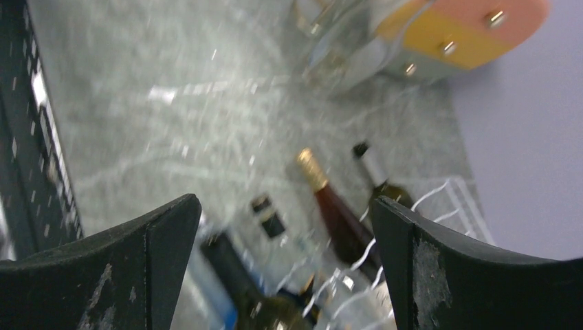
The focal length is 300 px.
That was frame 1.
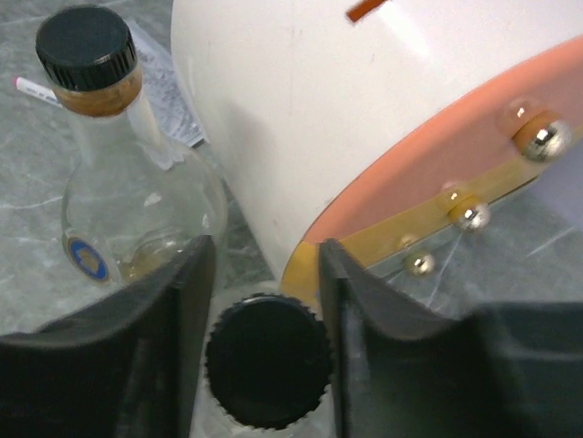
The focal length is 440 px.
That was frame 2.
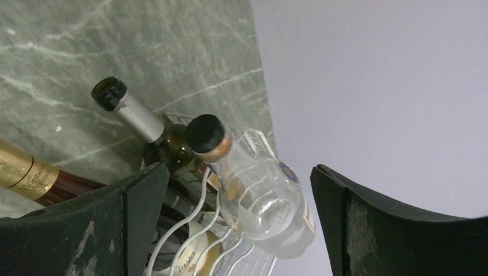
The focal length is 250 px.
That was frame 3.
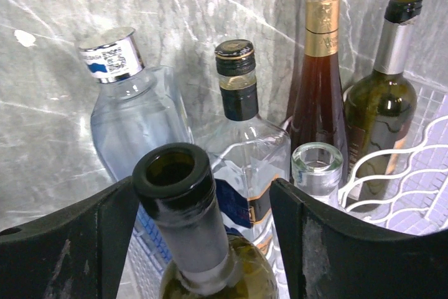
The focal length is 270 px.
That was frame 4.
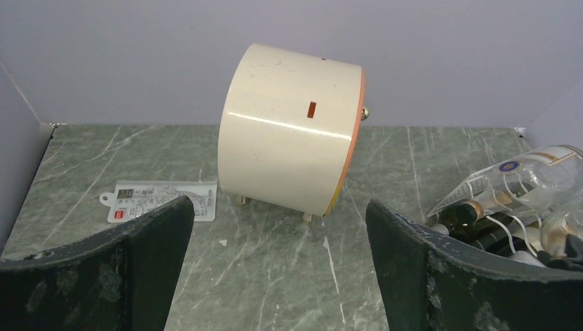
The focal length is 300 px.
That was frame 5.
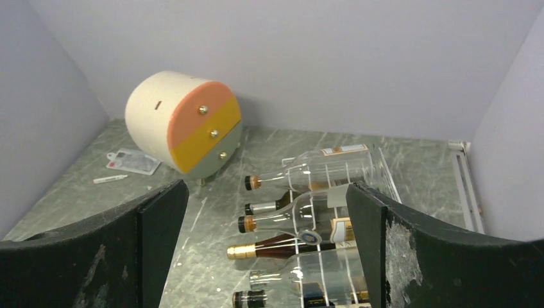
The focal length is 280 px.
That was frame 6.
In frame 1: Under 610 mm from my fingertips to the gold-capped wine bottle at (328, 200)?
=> Yep
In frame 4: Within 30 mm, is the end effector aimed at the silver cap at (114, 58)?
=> Nope
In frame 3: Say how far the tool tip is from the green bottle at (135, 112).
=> ~138 mm
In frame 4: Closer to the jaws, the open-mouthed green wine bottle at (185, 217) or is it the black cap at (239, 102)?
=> The open-mouthed green wine bottle
